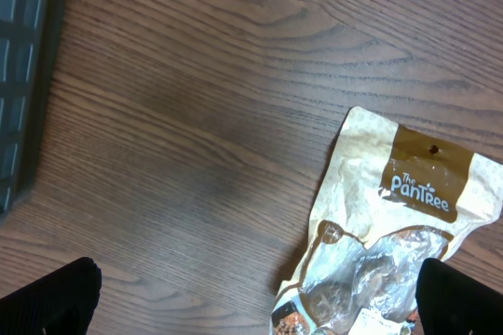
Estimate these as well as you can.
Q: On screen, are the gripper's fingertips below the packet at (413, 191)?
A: Yes
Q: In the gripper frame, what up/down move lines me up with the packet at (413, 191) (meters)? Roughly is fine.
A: Down 0.05 m
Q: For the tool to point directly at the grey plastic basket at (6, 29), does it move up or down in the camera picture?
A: Up
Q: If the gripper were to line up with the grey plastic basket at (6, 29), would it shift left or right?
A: Left
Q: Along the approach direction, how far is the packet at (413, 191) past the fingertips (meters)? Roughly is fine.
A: About 0.14 m
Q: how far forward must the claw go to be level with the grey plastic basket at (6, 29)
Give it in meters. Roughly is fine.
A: About 0.13 m
